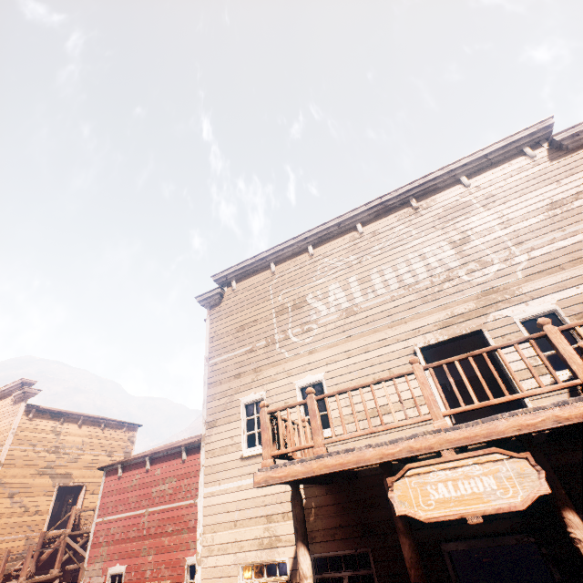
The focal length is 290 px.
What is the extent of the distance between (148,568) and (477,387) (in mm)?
13665

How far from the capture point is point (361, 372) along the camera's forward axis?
324 inches

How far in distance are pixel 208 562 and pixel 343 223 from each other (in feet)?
36.2

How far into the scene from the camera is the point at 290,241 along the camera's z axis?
38.5 feet

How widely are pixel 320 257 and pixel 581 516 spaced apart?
350 inches

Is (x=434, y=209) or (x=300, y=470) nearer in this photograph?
(x=300, y=470)

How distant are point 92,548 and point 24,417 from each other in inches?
353

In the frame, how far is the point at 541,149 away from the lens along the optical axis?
9.09 metres

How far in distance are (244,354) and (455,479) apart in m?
7.64

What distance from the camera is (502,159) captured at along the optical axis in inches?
376

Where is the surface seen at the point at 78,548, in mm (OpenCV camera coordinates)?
(-11173, 13518, 15312)

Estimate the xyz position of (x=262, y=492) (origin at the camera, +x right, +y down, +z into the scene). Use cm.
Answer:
(-77, 539, 783)

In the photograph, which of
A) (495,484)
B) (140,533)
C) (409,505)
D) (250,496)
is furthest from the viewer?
(140,533)

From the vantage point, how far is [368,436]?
7340 millimetres

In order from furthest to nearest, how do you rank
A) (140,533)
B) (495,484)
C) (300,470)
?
(140,533) → (300,470) → (495,484)

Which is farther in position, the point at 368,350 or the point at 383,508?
the point at 368,350

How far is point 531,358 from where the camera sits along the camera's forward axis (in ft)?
21.8

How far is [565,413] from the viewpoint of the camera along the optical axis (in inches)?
141

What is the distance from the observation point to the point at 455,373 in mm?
15984

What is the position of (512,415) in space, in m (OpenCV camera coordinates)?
(2.85, 1.60, 3.76)

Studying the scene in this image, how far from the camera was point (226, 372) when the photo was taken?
10352 millimetres

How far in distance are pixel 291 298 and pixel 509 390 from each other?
7009 mm

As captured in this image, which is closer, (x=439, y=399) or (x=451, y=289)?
(x=439, y=399)
